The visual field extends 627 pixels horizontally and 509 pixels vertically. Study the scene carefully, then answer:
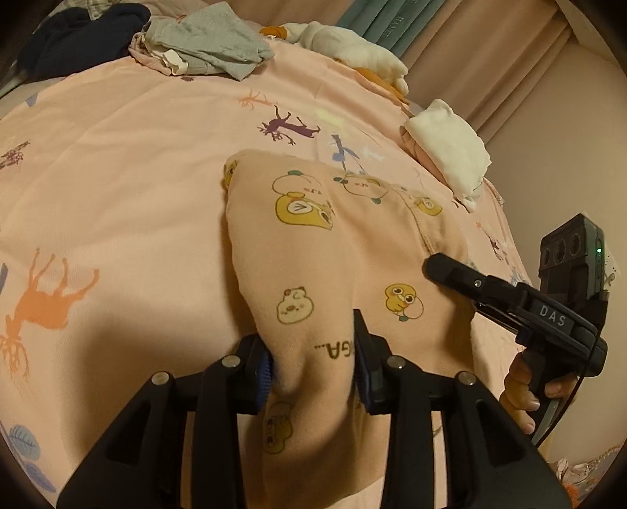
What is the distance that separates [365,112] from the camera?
1.630ft

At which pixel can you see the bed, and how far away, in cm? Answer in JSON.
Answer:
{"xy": [137, 165], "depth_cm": 13.5}

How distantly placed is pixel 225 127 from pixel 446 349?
0.944 feet

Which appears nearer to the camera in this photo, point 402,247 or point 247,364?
point 247,364

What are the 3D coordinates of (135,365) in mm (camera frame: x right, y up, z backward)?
(-78, -48, -75)

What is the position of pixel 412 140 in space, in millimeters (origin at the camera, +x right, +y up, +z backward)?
(248, 292, -526)

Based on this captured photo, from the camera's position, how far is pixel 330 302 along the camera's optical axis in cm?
8.8

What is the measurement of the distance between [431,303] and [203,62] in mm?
469

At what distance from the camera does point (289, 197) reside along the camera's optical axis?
124 millimetres

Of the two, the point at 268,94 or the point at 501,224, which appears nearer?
the point at 268,94

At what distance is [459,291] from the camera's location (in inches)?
5.29

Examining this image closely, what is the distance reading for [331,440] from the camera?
0.068 m

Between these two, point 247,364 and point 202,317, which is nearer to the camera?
point 247,364

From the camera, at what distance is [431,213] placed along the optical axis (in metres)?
0.165

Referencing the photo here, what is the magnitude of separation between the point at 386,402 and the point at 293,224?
82 mm

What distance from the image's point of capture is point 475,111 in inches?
44.43

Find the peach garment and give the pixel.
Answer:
(333, 243)

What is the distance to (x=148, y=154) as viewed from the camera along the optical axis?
146 millimetres

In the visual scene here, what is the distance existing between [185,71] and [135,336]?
15.72 inches
